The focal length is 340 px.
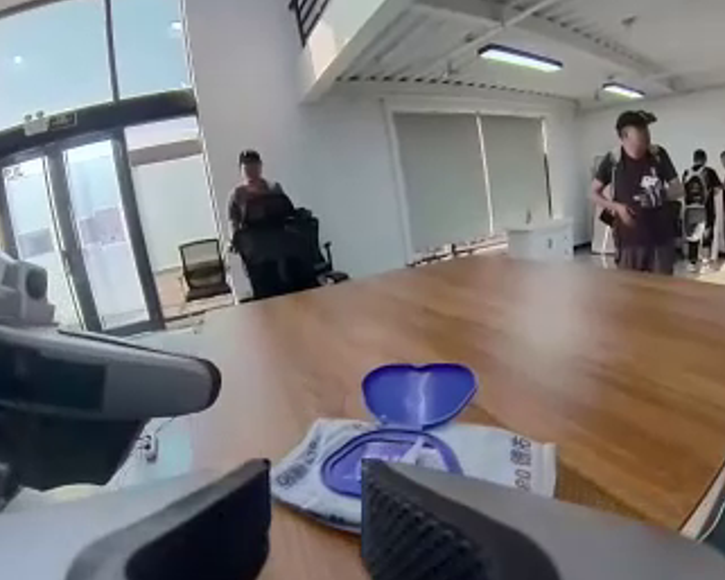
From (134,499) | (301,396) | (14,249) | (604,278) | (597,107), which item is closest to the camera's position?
(134,499)

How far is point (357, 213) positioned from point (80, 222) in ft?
10.807

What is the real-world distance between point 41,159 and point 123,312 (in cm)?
207.7

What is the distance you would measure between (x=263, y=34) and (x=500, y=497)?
4.474 meters

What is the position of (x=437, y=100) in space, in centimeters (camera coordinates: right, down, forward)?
(106.4, -256.1, 433.3)

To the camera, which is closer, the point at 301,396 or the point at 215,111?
the point at 301,396

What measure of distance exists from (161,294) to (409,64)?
12.809ft

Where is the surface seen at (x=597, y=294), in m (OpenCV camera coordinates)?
(0.484, 0.008, 0.651)

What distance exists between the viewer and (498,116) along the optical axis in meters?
4.745

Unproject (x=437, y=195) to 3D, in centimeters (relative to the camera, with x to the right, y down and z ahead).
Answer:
(102.2, -127.7, 456.3)

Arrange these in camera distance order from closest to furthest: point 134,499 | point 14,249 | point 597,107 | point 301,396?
point 134,499 → point 301,396 → point 14,249 → point 597,107

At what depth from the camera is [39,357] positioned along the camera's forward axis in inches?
3.63

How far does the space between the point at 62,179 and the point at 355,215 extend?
349.2cm

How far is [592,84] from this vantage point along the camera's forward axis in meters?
3.876

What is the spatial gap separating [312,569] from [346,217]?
3964 mm

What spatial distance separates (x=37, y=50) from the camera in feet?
7.848

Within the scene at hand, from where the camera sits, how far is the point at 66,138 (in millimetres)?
2786

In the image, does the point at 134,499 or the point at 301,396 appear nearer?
the point at 134,499

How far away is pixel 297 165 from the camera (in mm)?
3669

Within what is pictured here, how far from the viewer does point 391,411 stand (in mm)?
307

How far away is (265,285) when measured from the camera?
2.130 m

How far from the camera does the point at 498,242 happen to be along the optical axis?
4975mm
